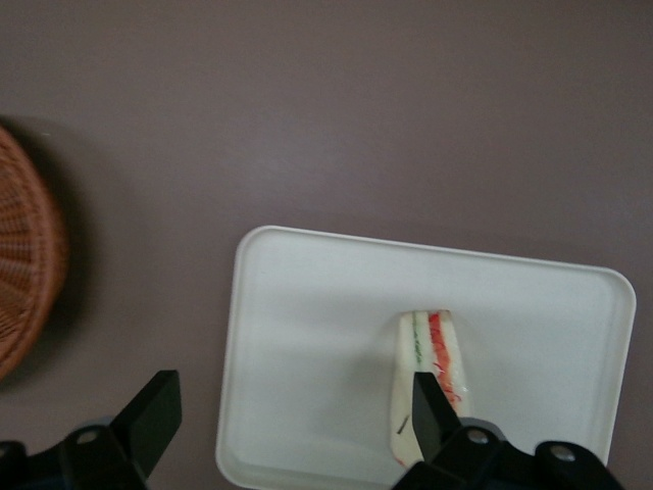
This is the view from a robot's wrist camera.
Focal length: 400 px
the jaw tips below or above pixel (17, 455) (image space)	Above
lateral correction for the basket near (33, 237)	Left
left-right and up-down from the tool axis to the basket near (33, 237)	24.8 cm to the left, then 3.3 cm up
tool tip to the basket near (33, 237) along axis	19.2 cm
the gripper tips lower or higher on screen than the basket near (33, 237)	Lower
